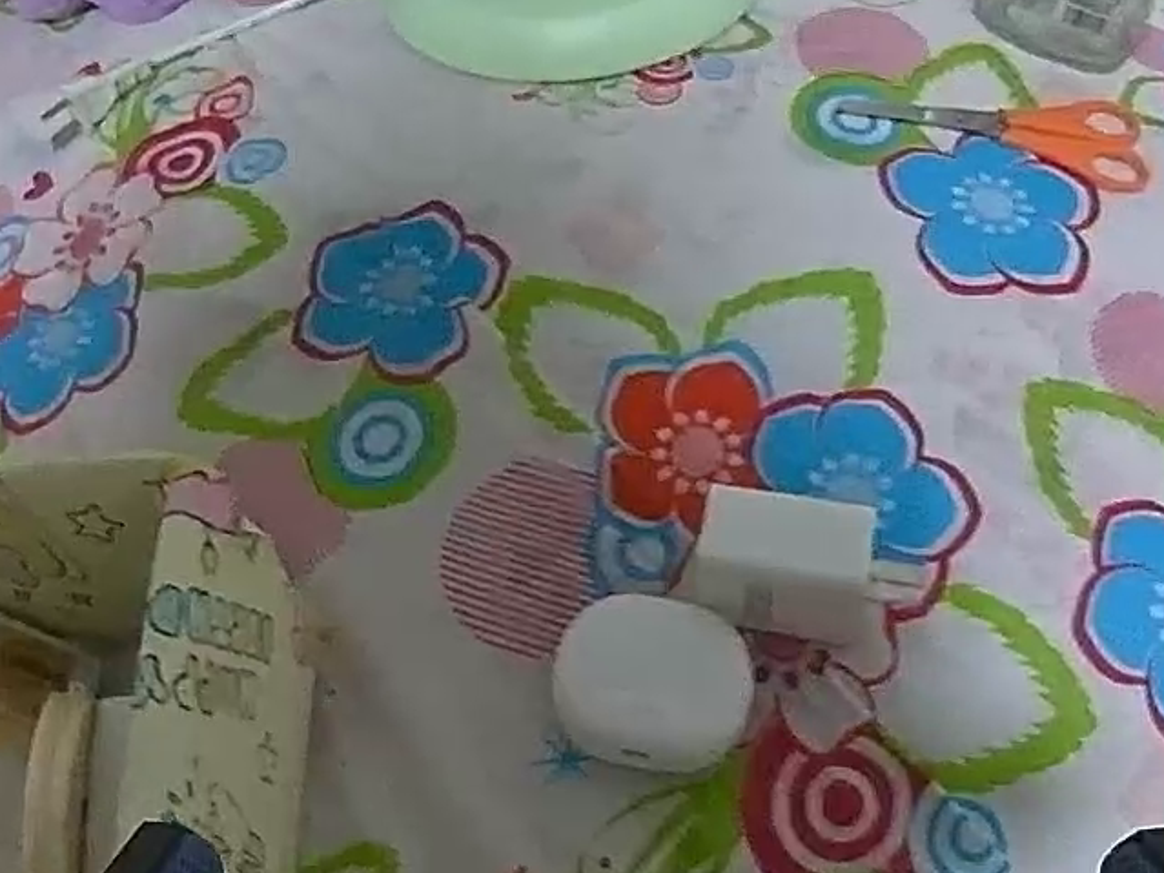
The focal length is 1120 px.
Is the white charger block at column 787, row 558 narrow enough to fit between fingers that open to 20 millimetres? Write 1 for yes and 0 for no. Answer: 0
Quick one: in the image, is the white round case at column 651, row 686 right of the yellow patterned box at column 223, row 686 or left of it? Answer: right
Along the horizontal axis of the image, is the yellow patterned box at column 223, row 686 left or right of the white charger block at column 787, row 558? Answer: left
